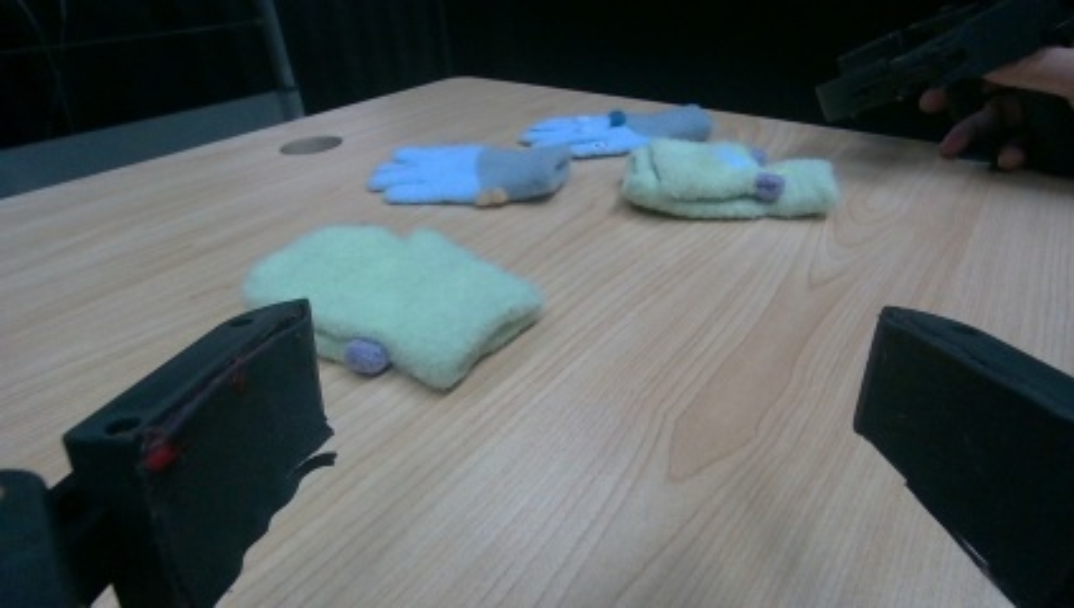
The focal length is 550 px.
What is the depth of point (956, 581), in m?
0.130
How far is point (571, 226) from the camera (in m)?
0.296
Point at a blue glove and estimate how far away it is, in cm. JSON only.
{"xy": [599, 135], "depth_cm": 39.5}
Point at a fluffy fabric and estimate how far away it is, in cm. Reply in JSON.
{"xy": [409, 295], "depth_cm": 21.1}
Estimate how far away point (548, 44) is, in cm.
68.4
